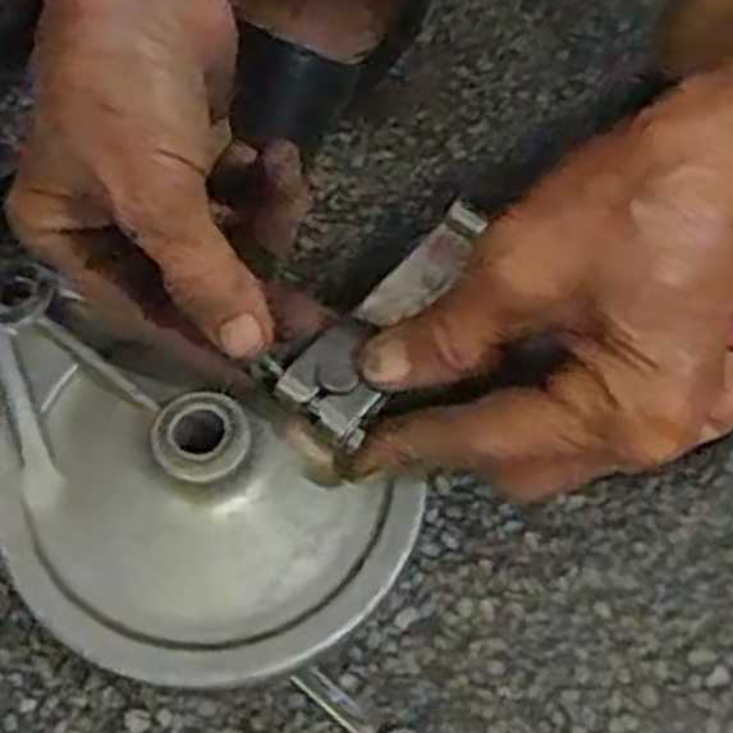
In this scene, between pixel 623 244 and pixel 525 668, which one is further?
pixel 525 668

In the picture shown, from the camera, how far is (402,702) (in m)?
0.327

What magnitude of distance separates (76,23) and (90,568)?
154 millimetres

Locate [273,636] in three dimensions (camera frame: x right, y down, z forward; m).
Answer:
(-0.027, 0.075, 0.288)

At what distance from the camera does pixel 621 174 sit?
0.802ft

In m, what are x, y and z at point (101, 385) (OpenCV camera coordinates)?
(-0.085, 0.006, 0.318)

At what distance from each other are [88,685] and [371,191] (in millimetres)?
218

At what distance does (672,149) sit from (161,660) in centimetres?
18.9

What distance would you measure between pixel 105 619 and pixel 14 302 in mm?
112

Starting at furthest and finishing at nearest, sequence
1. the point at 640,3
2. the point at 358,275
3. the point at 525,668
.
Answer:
the point at 640,3, the point at 358,275, the point at 525,668

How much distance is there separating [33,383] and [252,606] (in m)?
0.102

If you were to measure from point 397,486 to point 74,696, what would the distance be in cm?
12.3

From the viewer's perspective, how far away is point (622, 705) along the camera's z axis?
33.3cm

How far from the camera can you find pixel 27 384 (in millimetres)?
320

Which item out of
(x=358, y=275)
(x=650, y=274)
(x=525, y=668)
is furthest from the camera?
(x=358, y=275)

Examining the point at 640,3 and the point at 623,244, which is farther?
the point at 640,3

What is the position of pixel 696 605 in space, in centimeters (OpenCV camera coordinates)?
(10.5, 7.7, 34.9)

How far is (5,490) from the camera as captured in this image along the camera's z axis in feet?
1.002

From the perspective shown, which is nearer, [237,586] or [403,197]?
[237,586]

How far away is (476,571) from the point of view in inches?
13.79

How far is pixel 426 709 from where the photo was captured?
32.6 centimetres

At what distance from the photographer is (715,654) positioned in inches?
13.46

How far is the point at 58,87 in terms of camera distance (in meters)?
0.254
